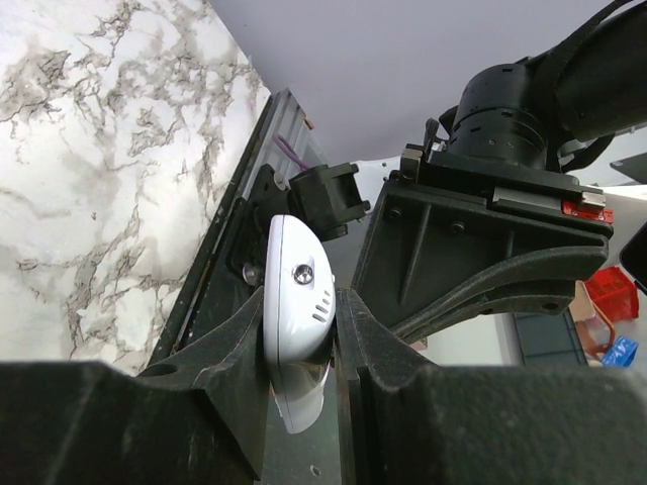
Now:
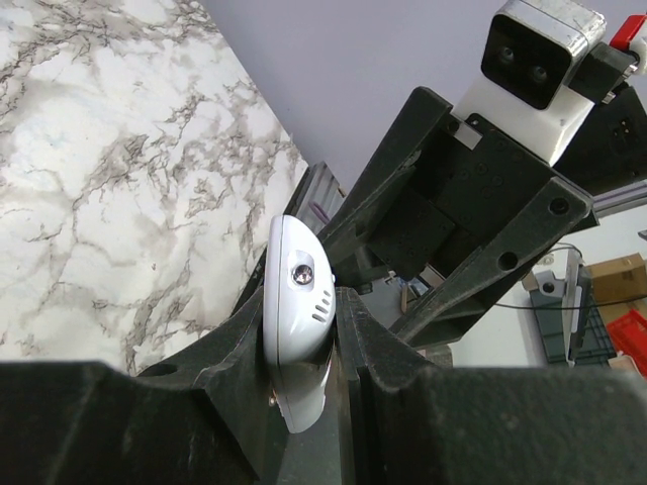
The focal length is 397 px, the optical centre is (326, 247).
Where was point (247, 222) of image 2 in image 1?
[204, 160]
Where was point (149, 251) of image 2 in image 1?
[85, 197]
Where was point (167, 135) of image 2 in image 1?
[95, 53]
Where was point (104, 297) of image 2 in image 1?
[32, 256]
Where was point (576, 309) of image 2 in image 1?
hidden
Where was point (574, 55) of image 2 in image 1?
out of view
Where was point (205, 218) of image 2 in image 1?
[154, 156]
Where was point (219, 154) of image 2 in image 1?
[165, 78]
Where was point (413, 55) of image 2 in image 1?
out of view
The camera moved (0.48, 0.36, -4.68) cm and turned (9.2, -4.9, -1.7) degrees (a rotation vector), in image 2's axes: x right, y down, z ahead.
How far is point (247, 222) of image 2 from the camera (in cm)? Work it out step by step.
In image 1: (204, 160)
Lens distortion: small
Without the rotation = (204, 160) rotated by (-9.2, 4.9, 1.7) degrees = (244, 223)
Shift in x = 244 - 247 = -3 px, too small to triangulate
Depth ≈ 54.8 cm
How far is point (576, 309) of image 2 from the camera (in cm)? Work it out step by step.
In image 1: hidden, so can't triangulate
Depth ≈ 65.9 cm
